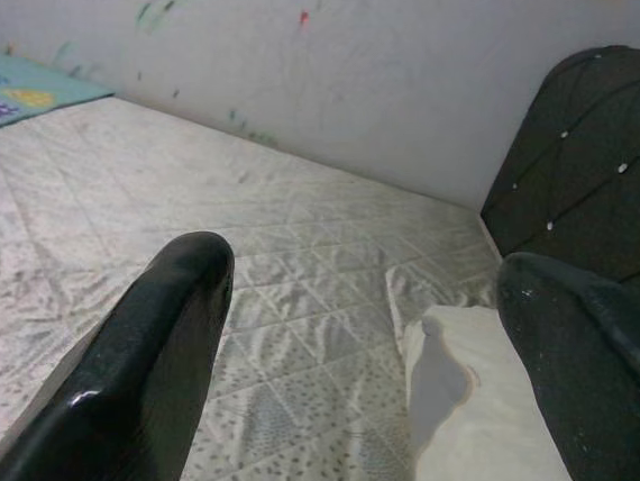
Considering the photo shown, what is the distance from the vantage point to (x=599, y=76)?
1.020 metres

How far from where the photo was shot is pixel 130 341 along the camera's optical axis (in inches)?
2.52

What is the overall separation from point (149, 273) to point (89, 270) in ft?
2.413

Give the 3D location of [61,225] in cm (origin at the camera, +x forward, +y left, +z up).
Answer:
(81.5, 45.0, 2.7)

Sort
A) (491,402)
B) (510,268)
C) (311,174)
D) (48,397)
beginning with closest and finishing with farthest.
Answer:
1. (48,397)
2. (510,268)
3. (491,402)
4. (311,174)

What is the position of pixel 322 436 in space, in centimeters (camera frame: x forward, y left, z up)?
(58.9, -0.5, -25.2)

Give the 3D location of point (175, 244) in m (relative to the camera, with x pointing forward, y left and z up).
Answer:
(0.094, 0.029, -0.001)

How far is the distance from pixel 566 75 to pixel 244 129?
0.944 meters

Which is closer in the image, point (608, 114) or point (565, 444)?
point (565, 444)

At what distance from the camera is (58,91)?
4.387 ft

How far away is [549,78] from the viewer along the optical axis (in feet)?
4.111

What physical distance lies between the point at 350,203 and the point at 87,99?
0.829 meters

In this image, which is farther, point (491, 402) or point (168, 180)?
point (168, 180)

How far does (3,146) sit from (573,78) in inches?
52.79

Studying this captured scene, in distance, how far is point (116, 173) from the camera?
1.029 metres

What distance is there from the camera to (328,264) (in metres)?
0.948

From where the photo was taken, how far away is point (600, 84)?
39.27 inches

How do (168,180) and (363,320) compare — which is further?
(168,180)

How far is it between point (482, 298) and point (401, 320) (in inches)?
10.14

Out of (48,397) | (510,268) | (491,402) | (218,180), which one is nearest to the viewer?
(48,397)

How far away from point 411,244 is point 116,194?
0.683m

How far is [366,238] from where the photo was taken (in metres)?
1.099

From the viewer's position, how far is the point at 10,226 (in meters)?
0.779
